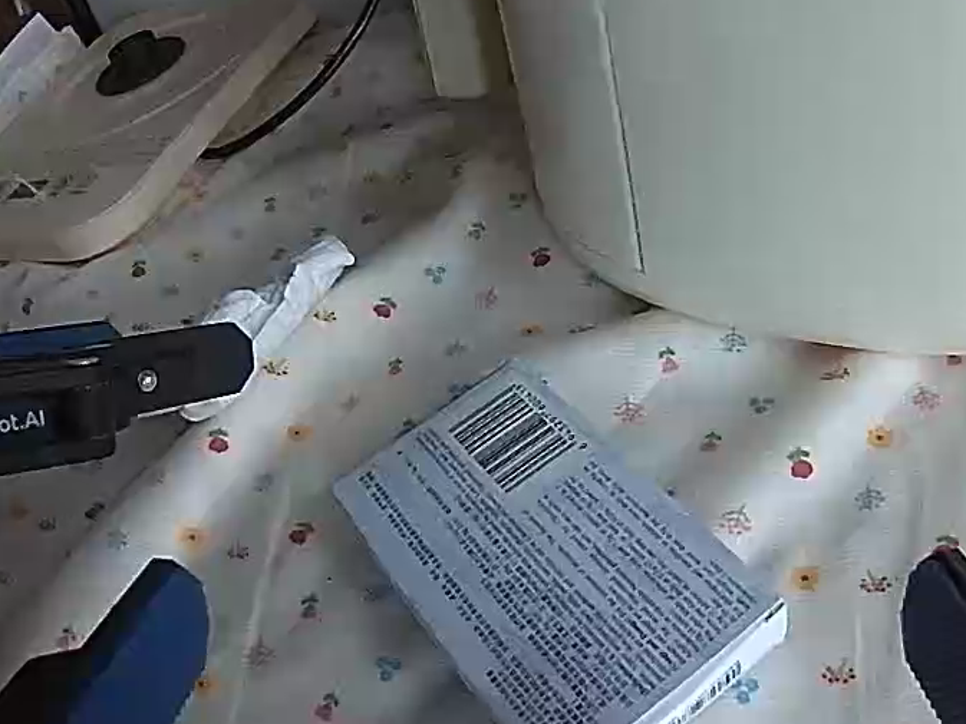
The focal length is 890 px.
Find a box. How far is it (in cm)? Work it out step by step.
Location: (567, 588)
Edge pixels: (447, 655), (662, 492)
Size in the image = √((662 − 447)² + (655 − 492)²) = 270 px
Real size ≈ 6.2 cm
Distance from the camera = focal length × real size ÷ size in the image = 890 × 6.2 ÷ 270 = 20.4 cm
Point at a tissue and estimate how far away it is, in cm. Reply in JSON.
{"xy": [280, 294], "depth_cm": 26.2}
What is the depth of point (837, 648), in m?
0.189
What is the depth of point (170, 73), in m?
0.432
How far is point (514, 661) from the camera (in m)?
0.179
